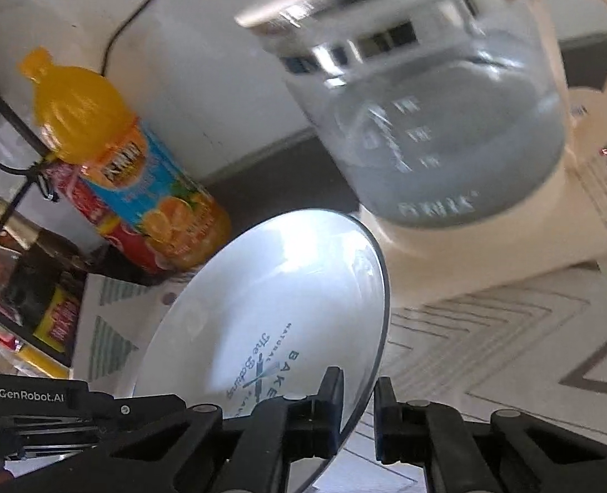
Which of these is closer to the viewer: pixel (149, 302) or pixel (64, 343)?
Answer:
Pixel (64, 343) sits closer.
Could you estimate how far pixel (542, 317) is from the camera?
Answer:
It's roughly 8.0 in from the lens.
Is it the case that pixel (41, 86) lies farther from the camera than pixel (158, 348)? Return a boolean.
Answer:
true
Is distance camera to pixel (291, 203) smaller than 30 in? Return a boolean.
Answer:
true
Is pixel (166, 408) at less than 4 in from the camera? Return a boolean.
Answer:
false
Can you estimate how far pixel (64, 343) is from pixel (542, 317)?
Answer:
Roughly 16.7 in in a straight line.
